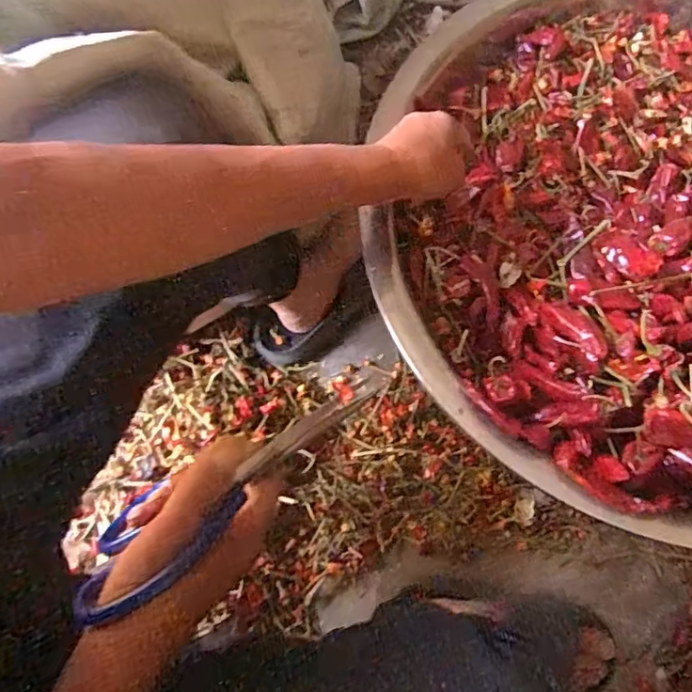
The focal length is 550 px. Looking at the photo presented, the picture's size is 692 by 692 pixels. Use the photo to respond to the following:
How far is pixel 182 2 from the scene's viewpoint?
1.602 feet

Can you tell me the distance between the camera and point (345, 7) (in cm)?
97.6

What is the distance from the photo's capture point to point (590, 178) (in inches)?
23.14

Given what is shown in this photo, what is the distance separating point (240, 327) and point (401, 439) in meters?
0.28

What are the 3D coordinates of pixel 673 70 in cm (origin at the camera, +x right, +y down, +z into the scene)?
(41.5, -35.0, 60.1)

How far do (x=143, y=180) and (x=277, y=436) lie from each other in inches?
19.71

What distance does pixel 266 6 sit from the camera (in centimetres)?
51.2

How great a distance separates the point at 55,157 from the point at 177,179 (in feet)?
0.19

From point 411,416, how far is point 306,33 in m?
0.48

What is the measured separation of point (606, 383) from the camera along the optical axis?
16.86 inches

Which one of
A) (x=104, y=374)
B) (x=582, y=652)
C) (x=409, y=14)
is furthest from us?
(x=409, y=14)

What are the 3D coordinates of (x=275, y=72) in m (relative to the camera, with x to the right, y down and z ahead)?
(-0.063, -0.268, 0.545)

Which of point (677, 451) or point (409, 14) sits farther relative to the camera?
point (409, 14)

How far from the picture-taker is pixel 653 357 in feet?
1.30

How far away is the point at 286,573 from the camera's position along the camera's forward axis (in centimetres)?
74.0

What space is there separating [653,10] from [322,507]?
0.76 m

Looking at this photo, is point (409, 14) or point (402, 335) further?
point (409, 14)

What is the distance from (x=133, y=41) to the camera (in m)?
0.40

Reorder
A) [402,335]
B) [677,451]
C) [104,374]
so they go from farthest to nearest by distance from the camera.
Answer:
1. [402,335]
2. [104,374]
3. [677,451]

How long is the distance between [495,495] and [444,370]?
328mm

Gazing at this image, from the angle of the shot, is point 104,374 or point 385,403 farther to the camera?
point 385,403

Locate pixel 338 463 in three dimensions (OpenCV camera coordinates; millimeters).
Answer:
(1, 157, 780)

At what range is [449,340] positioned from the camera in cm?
52.3
